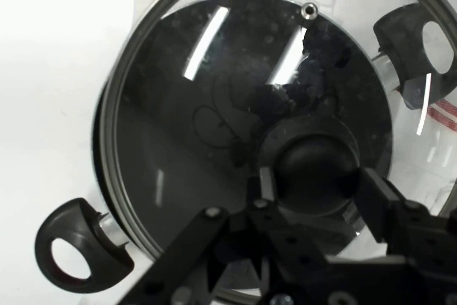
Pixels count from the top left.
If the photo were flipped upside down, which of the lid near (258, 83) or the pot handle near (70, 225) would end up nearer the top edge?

the pot handle

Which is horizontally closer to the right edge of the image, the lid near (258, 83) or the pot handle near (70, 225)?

the lid

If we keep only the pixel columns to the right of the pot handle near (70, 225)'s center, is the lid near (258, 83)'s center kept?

yes

